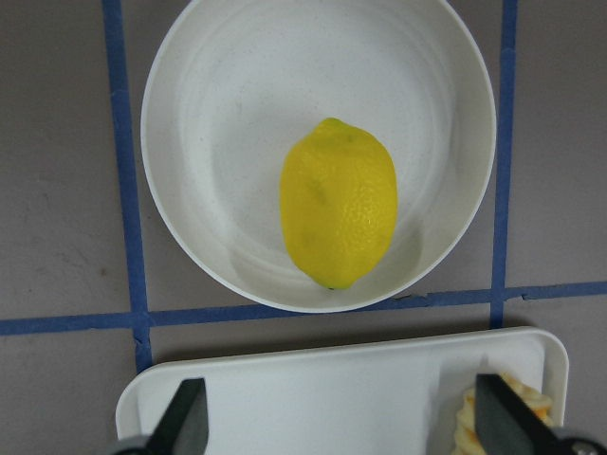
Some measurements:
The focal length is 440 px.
> Say which is nearer to the lens: the point at (x=273, y=303) or the point at (x=352, y=398).
Of the point at (x=273, y=303) and the point at (x=352, y=398), the camera is closer to the point at (x=273, y=303).
> Say which is nearer to the lens: the point at (x=192, y=237) or the point at (x=510, y=263).
Of the point at (x=192, y=237) and the point at (x=510, y=263), the camera is closer to the point at (x=192, y=237).
> Say which is nearer to the lens: the point at (x=285, y=168) or the point at (x=156, y=331).
Of the point at (x=285, y=168) and the point at (x=156, y=331), the camera is closer to the point at (x=285, y=168).
